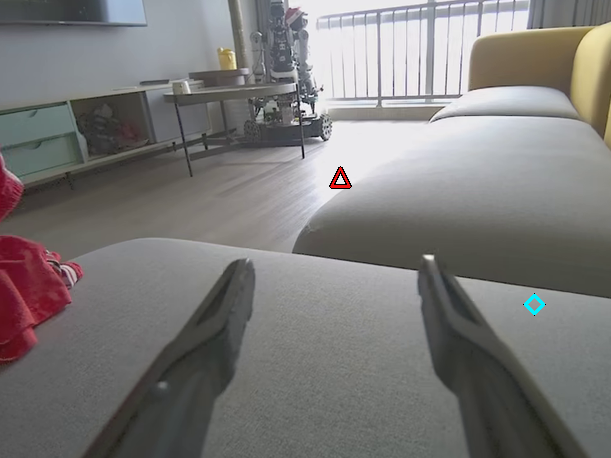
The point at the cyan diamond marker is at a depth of 339mm.
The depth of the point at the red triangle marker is 2183mm.
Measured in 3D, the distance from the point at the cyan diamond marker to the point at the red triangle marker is 1877mm.
